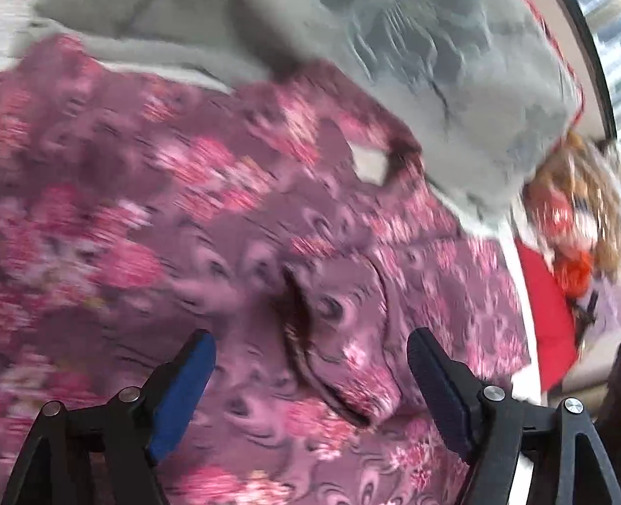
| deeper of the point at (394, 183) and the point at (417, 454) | the point at (394, 183) |
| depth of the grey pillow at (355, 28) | 21 cm |
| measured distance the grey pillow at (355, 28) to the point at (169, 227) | 22 cm |
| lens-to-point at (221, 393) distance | 11 cm |
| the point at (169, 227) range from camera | 13 cm |
